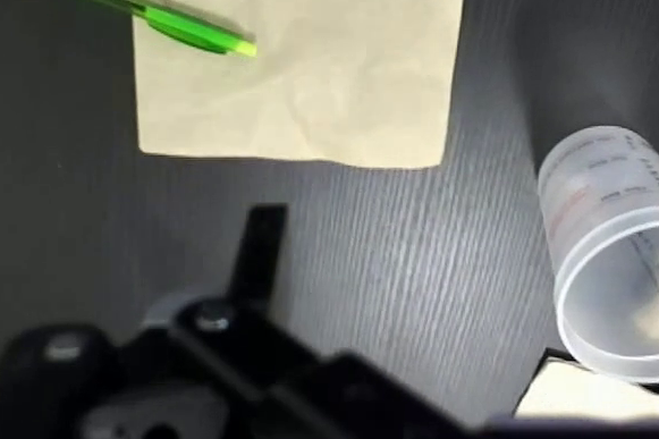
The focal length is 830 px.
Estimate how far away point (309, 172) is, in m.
0.463
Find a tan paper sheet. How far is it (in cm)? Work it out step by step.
Position in the image: (335, 96)
Endpoints: (135, 58), (451, 79)
Size in pixels = sqrt((451 - 135)**2 + (79 - 58)**2) = 317 px
Real size ~ 16.5 cm
Distance from the camera = focal length * real size / size in pixels = 830 * 16.5 / 317 = 43.2 cm
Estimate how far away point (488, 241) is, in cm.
48.4
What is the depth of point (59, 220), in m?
0.481
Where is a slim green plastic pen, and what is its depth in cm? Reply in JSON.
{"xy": [189, 28], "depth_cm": 41.6}
